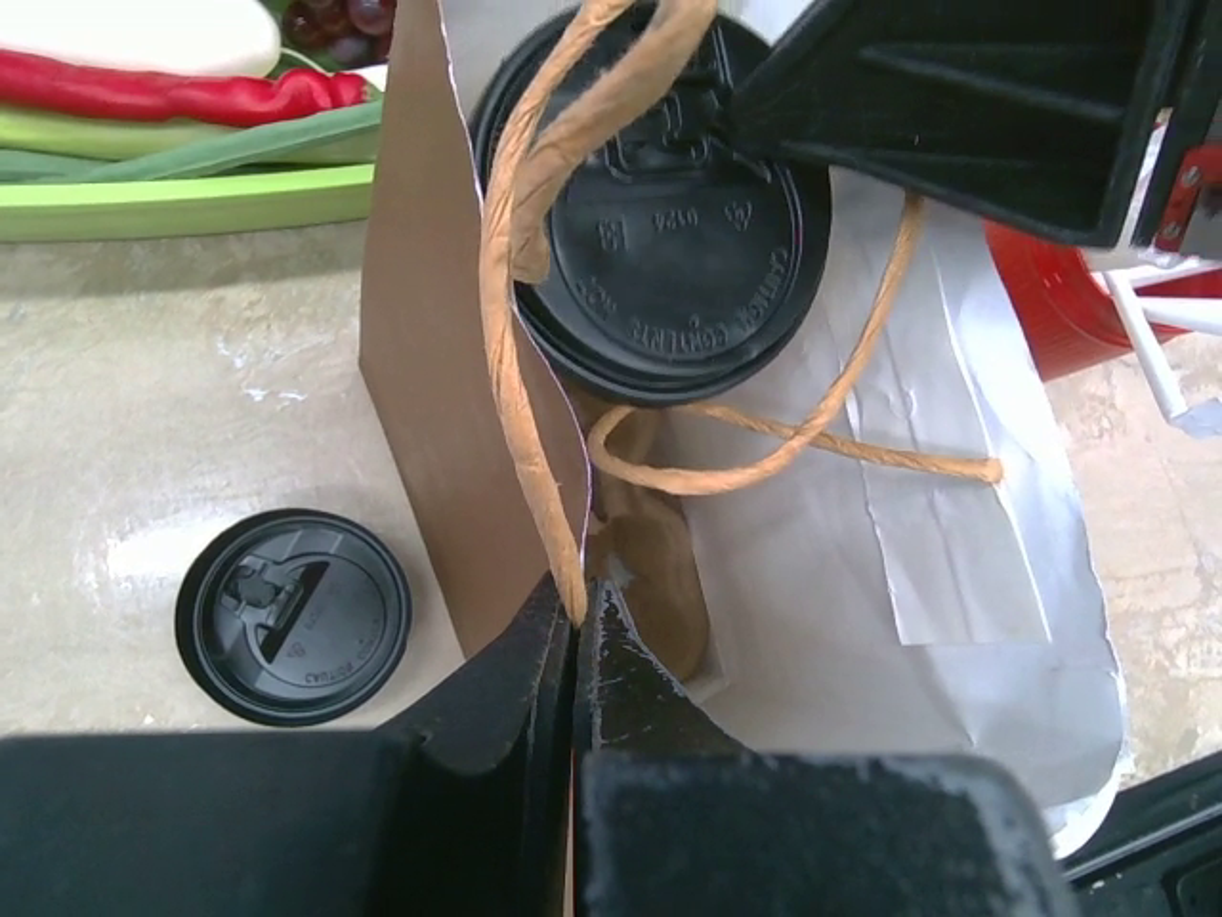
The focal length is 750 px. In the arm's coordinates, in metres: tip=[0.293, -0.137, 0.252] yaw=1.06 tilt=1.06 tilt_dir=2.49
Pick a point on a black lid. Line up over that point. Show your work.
Black lid: at (294, 602)
Going straight down, the gripper lands at: (487, 607)
Error right in the image ≈ -0.086 m
Error up in the image ≈ 0.001 m
Image right, in the arm's axes = (cos(yaw), sin(yaw)) = (cos(1.06), sin(1.06)) = (0.489, 0.872)
Image up, in the arm's axes = (-sin(yaw), cos(yaw)) = (-0.872, 0.489)
Move = error right × image right + error up × image up = -0.086 × (0.489, 0.872) + 0.001 × (-0.872, 0.489) = (-0.043, -0.075) m
Goal = tip + move = (0.293, -0.137) + (-0.043, -0.075) = (0.250, -0.212) m
Length of the move = √((-0.043)² + (-0.075)²) = 0.086 m
Lined up before the move (within 0.02 m)? 0.086 ≥ 0.02, so no
